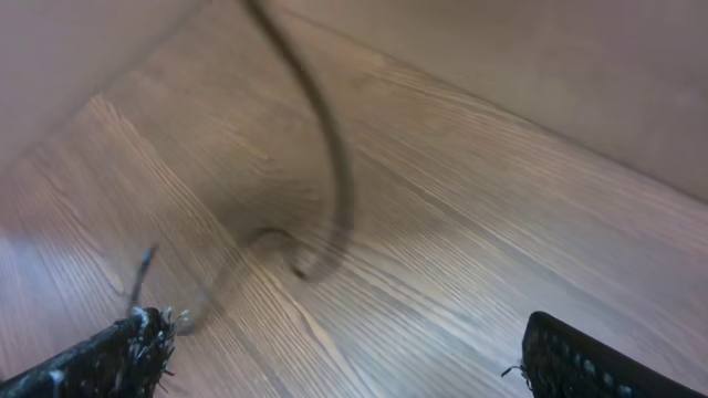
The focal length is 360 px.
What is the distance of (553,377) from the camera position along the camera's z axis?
8.2 cm

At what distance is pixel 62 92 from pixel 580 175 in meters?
0.94

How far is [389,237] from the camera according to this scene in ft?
1.49

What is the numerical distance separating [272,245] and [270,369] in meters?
0.15

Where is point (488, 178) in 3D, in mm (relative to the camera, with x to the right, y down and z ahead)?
(175, -24, 456)

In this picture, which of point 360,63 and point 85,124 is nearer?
point 360,63

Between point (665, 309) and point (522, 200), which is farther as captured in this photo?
point (522, 200)

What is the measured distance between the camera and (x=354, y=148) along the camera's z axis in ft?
1.74

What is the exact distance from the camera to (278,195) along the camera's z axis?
0.53m

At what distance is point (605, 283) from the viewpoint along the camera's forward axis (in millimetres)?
370

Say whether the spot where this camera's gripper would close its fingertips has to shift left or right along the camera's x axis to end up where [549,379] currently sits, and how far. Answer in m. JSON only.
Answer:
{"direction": "right", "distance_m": 0.047}

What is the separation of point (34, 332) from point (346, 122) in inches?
21.88

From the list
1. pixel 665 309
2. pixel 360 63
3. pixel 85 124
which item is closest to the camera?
pixel 665 309

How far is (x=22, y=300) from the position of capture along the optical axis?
55.4 cm

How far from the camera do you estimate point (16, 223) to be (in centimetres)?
63.8

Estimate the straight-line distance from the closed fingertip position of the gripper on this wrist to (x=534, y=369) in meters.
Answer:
0.05

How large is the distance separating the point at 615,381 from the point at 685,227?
0.44 meters

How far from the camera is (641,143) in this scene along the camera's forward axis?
38.5 cm

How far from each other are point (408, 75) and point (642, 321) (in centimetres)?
42.9

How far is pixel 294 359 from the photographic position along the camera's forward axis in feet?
1.35

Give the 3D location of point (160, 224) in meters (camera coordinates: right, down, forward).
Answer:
(-0.294, 0.043, 0.554)

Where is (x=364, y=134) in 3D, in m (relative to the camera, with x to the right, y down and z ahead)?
(0.021, -0.094, 0.537)

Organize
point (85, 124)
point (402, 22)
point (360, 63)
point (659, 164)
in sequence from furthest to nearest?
point (85, 124)
point (360, 63)
point (402, 22)
point (659, 164)

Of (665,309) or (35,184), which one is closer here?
(665,309)

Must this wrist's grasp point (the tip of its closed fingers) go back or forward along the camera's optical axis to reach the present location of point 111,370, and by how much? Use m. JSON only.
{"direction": "back", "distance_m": 0.025}

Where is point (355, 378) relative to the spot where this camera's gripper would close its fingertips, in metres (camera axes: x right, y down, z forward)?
(0.006, 0.162, 0.293)

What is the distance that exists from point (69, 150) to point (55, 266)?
25.4cm
